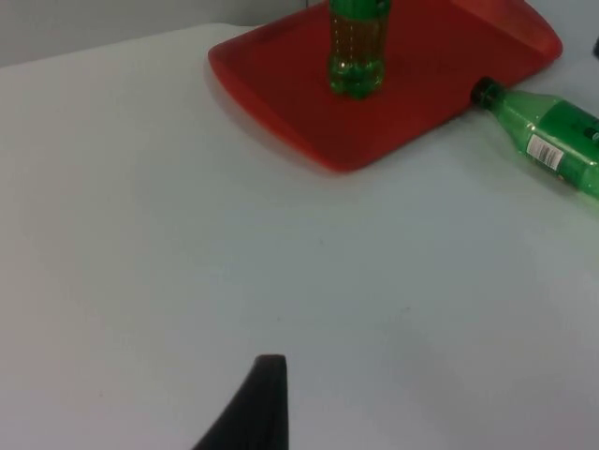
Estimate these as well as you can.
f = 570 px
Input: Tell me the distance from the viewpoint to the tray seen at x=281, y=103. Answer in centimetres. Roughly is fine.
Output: 62 centimetres
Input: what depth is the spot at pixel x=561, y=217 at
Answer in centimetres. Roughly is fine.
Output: 53 centimetres
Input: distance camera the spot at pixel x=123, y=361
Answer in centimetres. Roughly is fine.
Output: 43 centimetres
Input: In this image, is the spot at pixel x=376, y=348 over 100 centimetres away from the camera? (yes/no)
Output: no
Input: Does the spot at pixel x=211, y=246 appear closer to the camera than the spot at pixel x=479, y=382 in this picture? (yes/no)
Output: no
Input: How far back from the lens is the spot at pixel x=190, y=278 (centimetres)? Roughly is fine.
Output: 48 centimetres
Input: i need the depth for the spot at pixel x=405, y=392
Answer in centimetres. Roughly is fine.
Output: 42 centimetres
